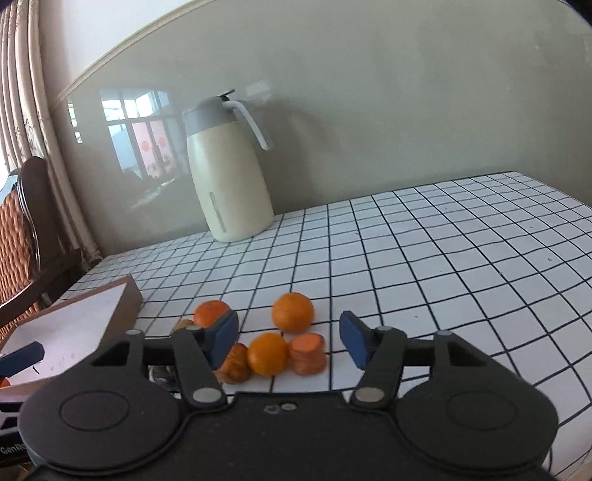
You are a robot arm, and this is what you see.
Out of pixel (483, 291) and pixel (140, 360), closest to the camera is pixel (140, 360).
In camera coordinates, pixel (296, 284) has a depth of 13.1 inches.
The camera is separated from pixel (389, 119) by 19.8 inches.
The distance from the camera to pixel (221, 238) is 20.6 inches.
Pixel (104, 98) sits 21.3 inches from the camera.
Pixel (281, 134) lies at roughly 21.6 inches from the camera.
